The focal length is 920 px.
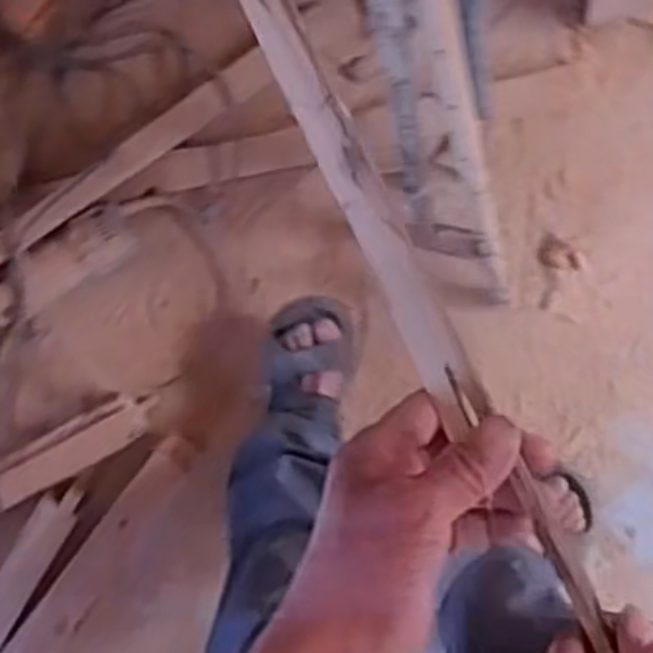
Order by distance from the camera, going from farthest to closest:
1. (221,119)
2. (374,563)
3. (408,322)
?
(221,119)
(408,322)
(374,563)

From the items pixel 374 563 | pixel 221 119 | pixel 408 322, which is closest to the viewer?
pixel 374 563

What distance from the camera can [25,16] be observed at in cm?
114.0

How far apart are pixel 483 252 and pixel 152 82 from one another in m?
0.49

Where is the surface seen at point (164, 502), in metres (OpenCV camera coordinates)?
(-0.207, 0.222, 1.196)

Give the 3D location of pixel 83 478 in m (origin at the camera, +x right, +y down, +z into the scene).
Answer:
(-0.321, 0.199, 1.227)

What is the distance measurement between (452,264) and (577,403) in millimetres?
240

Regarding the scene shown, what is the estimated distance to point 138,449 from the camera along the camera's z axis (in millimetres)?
1222

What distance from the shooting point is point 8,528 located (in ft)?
4.08

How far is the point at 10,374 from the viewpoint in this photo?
1.24 metres

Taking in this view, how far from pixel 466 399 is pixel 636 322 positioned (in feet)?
2.49

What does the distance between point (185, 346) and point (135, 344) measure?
69 mm

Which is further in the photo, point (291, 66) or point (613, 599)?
point (613, 599)

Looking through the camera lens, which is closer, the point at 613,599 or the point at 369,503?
the point at 369,503

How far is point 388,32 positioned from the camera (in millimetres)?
791

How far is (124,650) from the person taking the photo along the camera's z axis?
4.068 ft

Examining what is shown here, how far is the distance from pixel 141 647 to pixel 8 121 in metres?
0.71

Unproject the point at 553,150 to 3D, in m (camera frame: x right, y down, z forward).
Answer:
(0.280, -0.217, 1.130)

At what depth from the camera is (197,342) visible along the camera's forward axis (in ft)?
3.94

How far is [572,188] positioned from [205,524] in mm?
630

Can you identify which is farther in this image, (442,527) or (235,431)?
(235,431)

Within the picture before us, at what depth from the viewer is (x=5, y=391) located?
1242 millimetres

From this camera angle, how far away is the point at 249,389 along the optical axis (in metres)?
1.18
